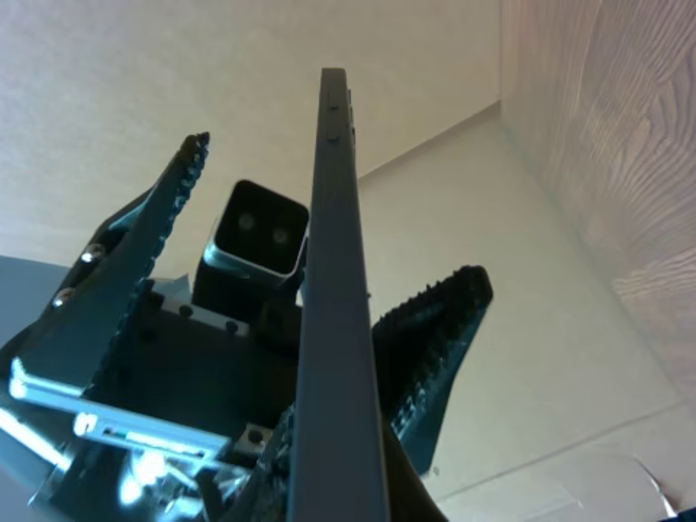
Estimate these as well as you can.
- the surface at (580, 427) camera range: 83.5 centimetres
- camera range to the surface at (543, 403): 85.5 centimetres
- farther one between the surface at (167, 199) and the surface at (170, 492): the surface at (170, 492)
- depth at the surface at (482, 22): 63.0 centimetres
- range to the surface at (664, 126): 39.1 centimetres
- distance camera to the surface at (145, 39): 43.8 centimetres
